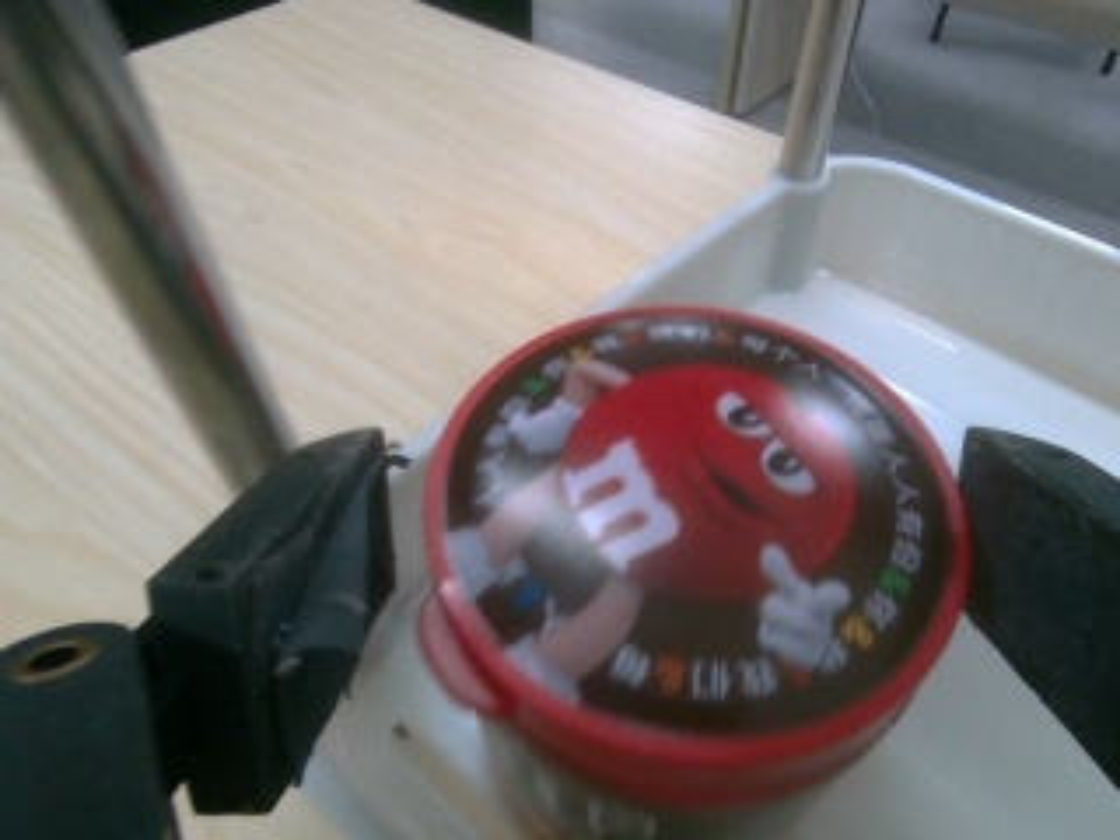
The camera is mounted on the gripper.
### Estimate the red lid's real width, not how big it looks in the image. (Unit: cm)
5.8 cm.

